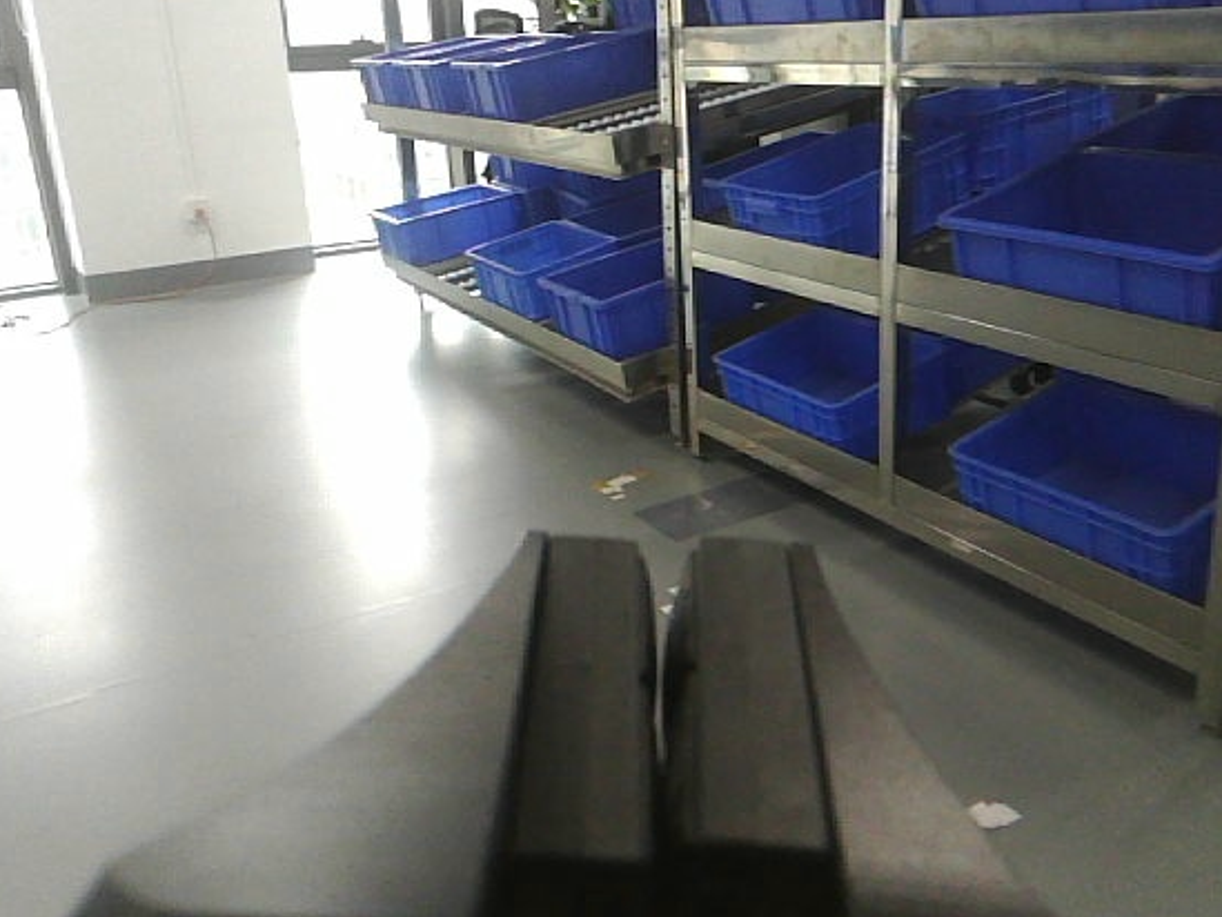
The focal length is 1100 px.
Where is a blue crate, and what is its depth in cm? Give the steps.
Location: (510, 265)
Edges: (481, 293), (616, 246)
Size in pixels = sqrt((616 - 481)**2 + (293 - 246)**2) = 143 px
Real size ~ 39.8 cm
Distance = focal length * real size / size in pixels = 1100 * 39.8 / 143 = 306.2 cm
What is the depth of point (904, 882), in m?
0.067
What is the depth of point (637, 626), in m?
0.098
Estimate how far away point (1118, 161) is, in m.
1.805
